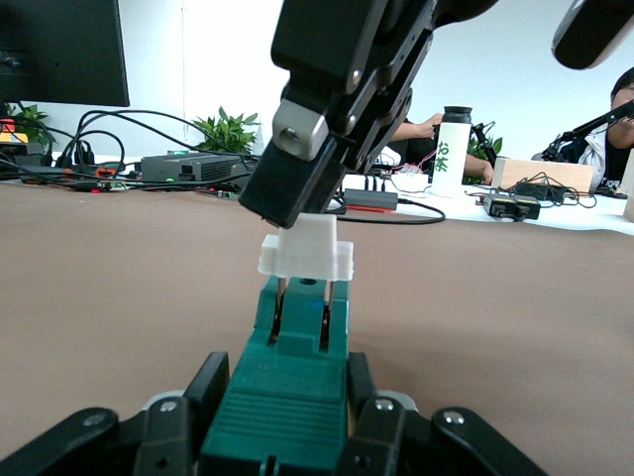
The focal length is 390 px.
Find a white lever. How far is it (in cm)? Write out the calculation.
Pixel: (305, 249)
Edge pixels: (262, 243), (353, 250)
Size in the image = √((353 − 262)² + (250 − 243)²) = 91 px
Actual size ≈ 4.2 cm
Depth = focal length × actual size ÷ size in the image = 390 × 4.2 ÷ 91 = 18.0 cm
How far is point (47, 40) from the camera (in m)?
0.744
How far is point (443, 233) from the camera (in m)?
0.520
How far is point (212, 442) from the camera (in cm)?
11.3
